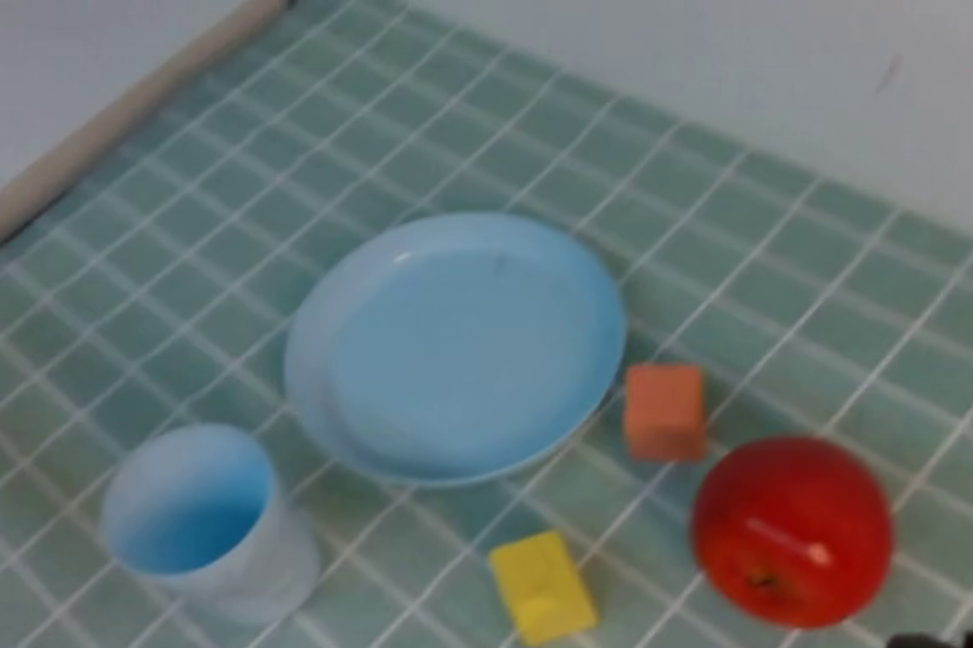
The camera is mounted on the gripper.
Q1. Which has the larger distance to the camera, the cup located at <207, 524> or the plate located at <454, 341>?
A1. plate

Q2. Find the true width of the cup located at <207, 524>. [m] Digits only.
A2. 0.101

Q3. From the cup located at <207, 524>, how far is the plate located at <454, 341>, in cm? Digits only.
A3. 16.4

